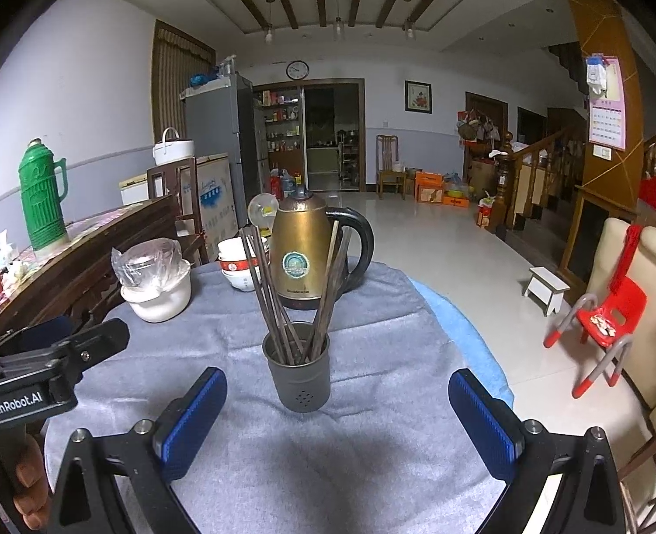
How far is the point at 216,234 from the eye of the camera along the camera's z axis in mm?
2183

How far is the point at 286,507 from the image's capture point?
7.93 inches

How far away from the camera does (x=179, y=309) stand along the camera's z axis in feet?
1.732

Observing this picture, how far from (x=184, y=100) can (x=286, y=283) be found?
3.032 m

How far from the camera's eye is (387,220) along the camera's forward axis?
9.917 ft

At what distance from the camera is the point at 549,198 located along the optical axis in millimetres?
2325

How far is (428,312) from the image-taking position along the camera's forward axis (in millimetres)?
497

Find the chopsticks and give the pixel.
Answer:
(268, 296)

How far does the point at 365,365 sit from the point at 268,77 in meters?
4.712

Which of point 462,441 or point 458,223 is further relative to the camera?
point 458,223

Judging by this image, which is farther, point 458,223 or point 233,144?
point 458,223

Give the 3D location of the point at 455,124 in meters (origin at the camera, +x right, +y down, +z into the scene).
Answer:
(2.188, -2.551, 3.850)

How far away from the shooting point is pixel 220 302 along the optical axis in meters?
0.568

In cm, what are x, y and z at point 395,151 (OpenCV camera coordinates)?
(109.6, -193.6, 408.4)

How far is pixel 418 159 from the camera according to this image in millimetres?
4166

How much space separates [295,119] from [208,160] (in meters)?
2.718

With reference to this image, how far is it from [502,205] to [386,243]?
60.74 inches

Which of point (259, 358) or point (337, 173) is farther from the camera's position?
point (337, 173)
